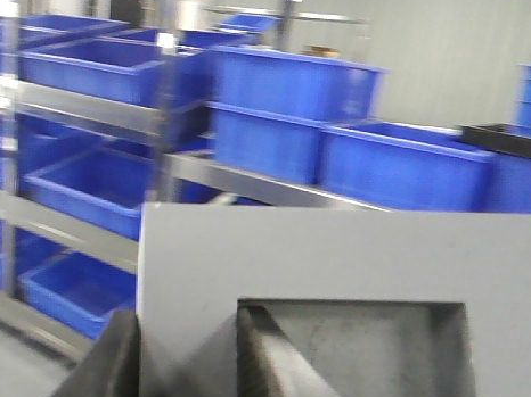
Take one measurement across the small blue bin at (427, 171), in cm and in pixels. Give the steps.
Physical size: about 36.9 cm
Endpoints: (323, 153), (488, 182)
Size in pixels = sqrt((488 - 323)^2 + (182 - 153)^2) = 168 px
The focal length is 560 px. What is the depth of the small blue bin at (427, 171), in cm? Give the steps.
Depth = focal length * physical size / size in pixels = 560 * 36.9 / 168 = 123.0 cm
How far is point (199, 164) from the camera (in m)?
1.52
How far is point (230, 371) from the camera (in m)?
0.12
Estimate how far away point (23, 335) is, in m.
2.26
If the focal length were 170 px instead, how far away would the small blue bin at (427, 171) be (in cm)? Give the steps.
Depth = focal length * physical size / size in pixels = 170 * 36.9 / 168 = 37.3 cm
